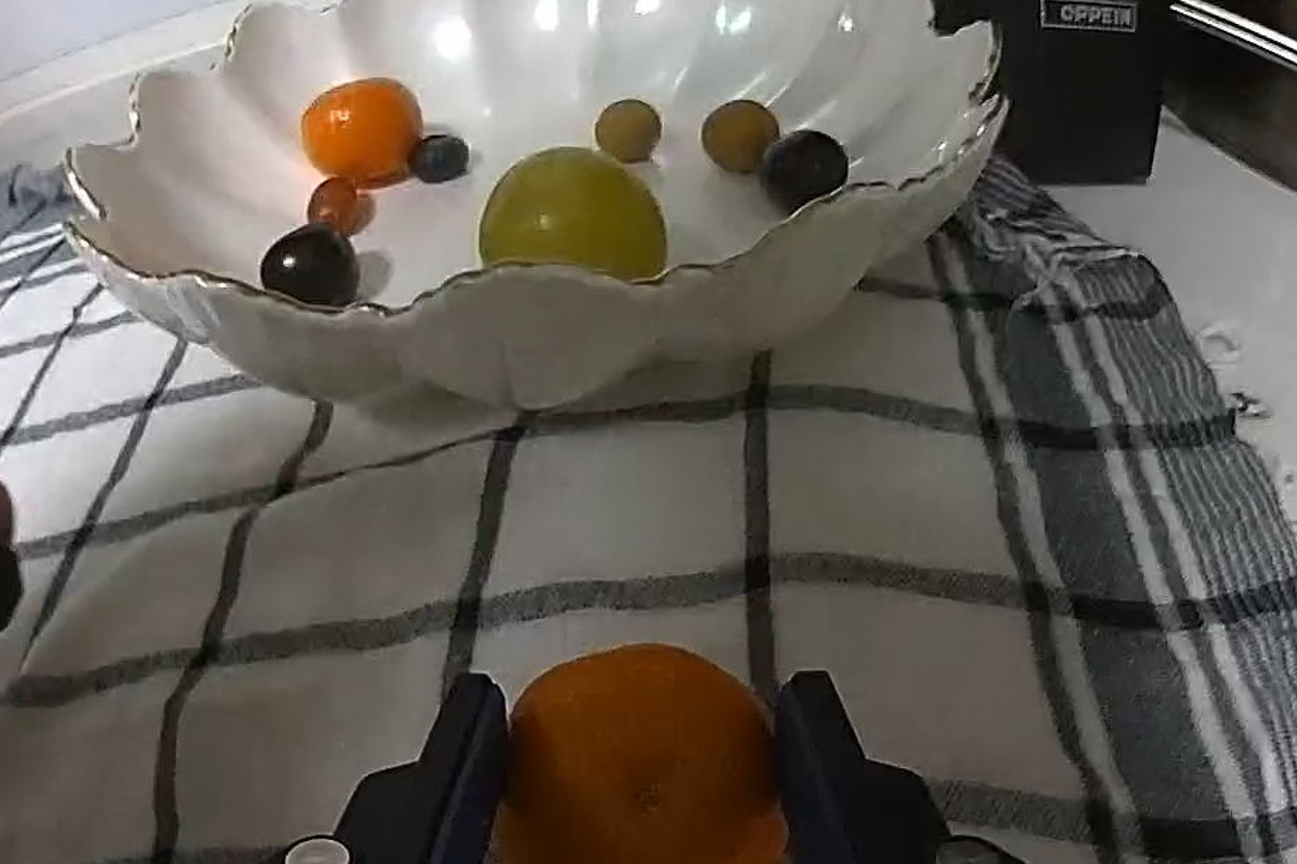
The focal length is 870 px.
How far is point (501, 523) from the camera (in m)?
0.194
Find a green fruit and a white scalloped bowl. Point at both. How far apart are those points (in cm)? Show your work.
Green fruit: pixel (575, 206), depth ≈ 20.2 cm
White scalloped bowl: pixel (513, 47), depth ≈ 33.7 cm
Difference in the image plane ≈ 12.1 cm
Depth difference = 33.7 - 20.2 = 13.5 cm
Straight-line distance = √(difference in the image plane² + depth difference²) = √(12.1² + 13.5²) = 18.1 cm
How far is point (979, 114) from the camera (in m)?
0.189
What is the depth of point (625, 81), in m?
0.332
